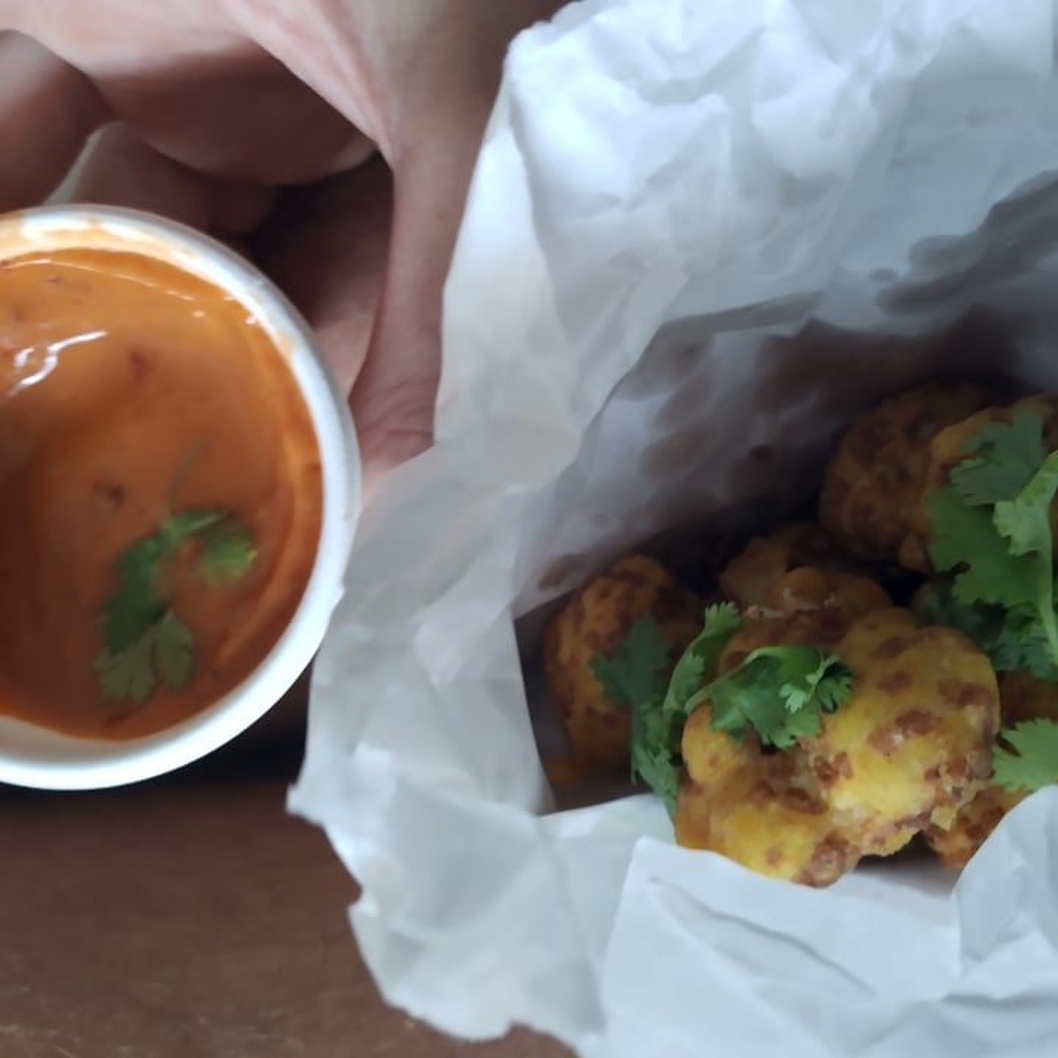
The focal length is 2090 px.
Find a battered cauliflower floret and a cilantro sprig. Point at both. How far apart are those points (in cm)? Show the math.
Battered cauliflower floret: pixel (851, 754), depth: about 27.7 cm
Cilantro sprig: pixel (733, 697), depth: about 28.3 cm
Gap in the image plane: about 1.7 cm
Depth gap = 28.3 - 27.7 = 0.6 cm
Straight-line distance = sqrt(gap in the image plane^2 + depth gap^2) = sqrt(1.7^2 + 0.6^2) = 1.8 cm
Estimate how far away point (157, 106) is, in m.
0.389
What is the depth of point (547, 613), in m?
0.339
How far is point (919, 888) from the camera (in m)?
0.289
